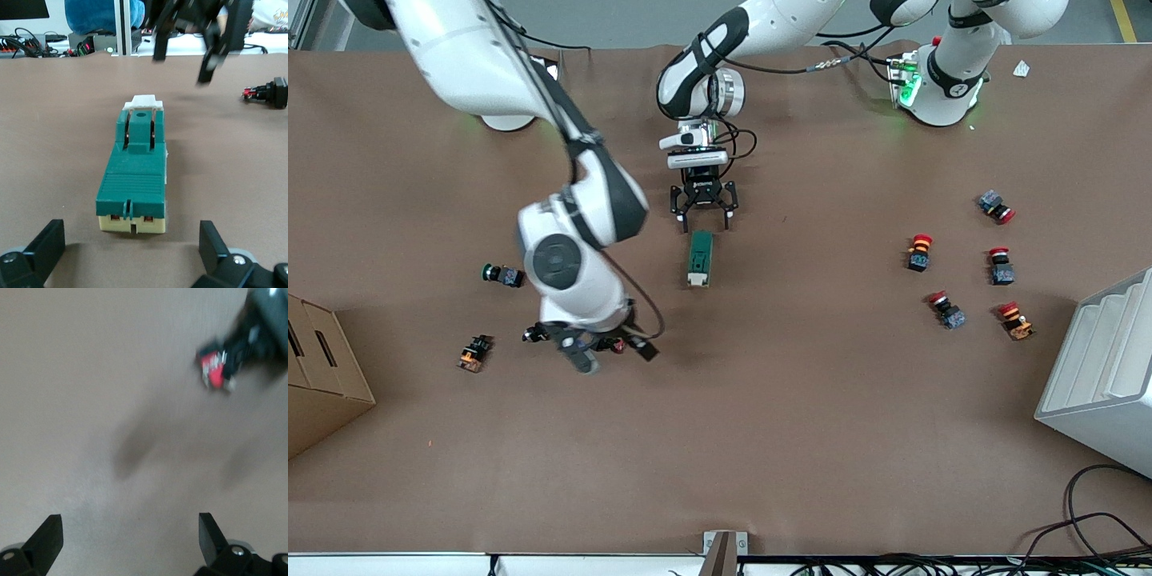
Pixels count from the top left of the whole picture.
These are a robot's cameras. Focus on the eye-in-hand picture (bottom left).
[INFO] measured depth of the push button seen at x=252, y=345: 14.0 centimeters
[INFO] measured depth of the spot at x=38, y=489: 20.6 centimeters
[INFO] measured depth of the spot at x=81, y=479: 19.7 centimeters
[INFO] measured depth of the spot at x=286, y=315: 12.6 centimeters
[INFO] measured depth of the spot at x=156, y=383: 17.4 centimeters
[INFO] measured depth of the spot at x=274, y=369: 15.8 centimeters
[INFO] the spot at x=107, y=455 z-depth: 19.0 centimeters
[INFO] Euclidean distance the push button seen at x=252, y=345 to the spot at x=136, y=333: 8.1 centimeters
